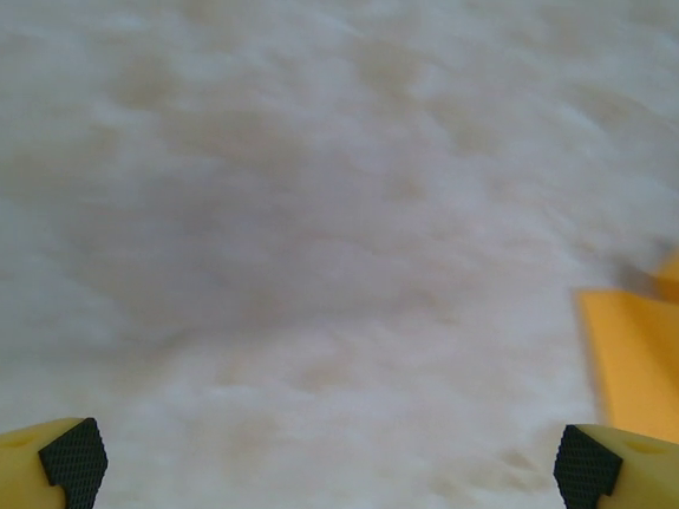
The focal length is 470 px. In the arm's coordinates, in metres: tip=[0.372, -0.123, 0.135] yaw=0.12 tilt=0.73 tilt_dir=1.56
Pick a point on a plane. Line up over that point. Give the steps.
Plane: at (647, 366)
Going straight down, the gripper lands at: (297, 422)
Error right in the picture ≈ 0.176 m
Error up in the picture ≈ 0.028 m
Picture right, in the arm's axes = (cos(yaw), sin(yaw)) = (cos(0.12), sin(0.12)) = (0.993, 0.120)
Picture up, in the arm's axes = (-sin(yaw), cos(yaw)) = (-0.120, 0.993)
Move = error right × picture right + error up × picture up = 0.176 × (0.993, 0.120) + 0.028 × (-0.120, 0.993) = (0.171, 0.049) m
Goal = tip + move = (0.372, -0.123) + (0.171, 0.049) = (0.543, -0.074) m
Length of the move = √(0.171² + 0.049²) = 0.178 m
Already lined up (within 0.02 m)? 0.178 ≥ 0.02, so no
